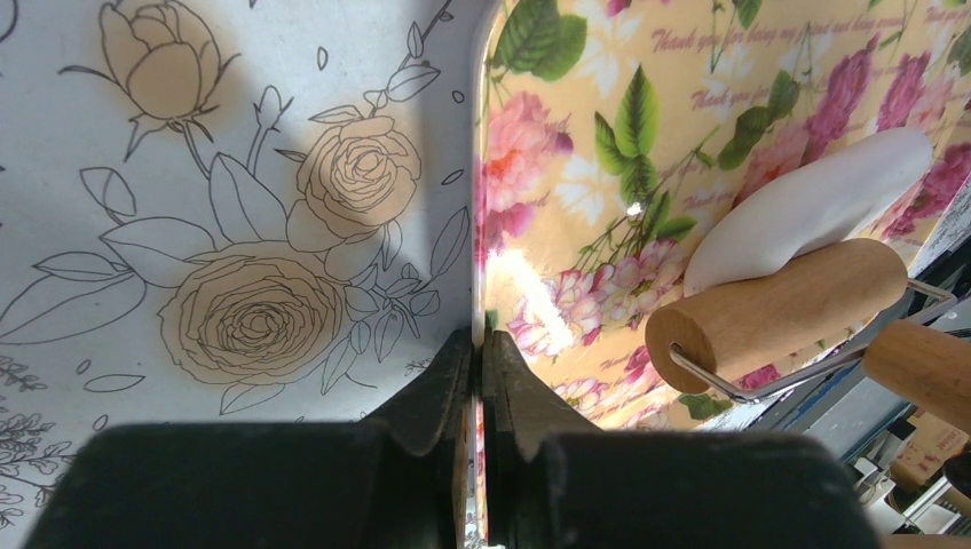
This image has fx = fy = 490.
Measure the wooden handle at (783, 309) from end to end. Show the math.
Physical size: about 9.7 cm
Endpoints: (653, 360), (902, 264)
Apparent size = sqrt((902 - 653)^2 + (360 - 264)^2) = 267 px
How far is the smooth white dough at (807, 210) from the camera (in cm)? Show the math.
Physical size: about 9.2 cm
Endpoints: (687, 267), (931, 152)
Apparent size = sqrt((931 - 687)^2 + (267 - 152)^2) = 270 px
Distance from the camera = focal length * physical size / apparent size = 490 * 9.2 / 270 = 16.7 cm
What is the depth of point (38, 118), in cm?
7.5
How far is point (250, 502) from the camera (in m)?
0.030
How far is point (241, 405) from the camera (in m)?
0.123
